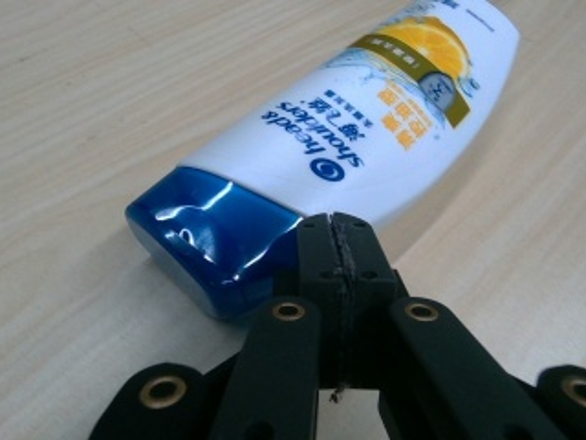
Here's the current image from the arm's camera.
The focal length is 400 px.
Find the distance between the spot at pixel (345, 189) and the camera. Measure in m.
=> Its depth is about 0.122 meters.
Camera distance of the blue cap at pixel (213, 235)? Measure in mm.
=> The camera is 111 millimeters from the blue cap at pixel (213, 235).
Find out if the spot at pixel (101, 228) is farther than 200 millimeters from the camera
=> No.
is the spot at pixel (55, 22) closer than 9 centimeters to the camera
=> No.
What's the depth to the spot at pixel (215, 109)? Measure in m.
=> Roughly 0.170 meters.
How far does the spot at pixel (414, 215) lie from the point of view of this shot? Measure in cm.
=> Estimated at 15.2 centimeters.
